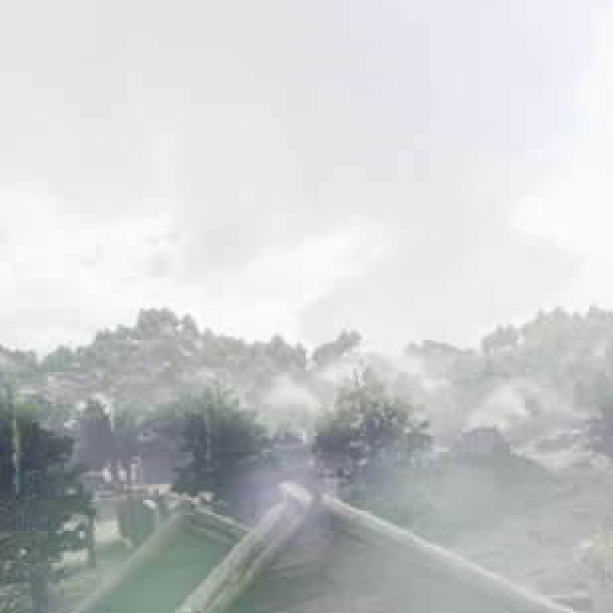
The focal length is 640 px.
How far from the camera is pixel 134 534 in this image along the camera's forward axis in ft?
167

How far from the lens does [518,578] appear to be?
2911 centimetres

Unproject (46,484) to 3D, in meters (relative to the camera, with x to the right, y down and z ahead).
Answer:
(-12.83, 9.25, 31.82)

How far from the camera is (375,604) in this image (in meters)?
6.34

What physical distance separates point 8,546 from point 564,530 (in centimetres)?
3789

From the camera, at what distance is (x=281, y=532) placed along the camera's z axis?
6214 mm

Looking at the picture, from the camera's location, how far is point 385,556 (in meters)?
6.52

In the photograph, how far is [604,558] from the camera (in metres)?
11.1

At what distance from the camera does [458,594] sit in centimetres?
664

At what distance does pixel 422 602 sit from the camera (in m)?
6.49

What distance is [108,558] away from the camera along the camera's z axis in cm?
4588

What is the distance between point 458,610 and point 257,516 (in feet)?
120

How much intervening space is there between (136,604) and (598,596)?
19431 millimetres

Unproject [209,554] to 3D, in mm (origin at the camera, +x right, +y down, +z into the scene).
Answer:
(-3001, 7876, 19011)

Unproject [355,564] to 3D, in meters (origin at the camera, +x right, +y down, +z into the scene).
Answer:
(0.52, 2.81, 6.40)

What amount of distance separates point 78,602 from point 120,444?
1712 inches
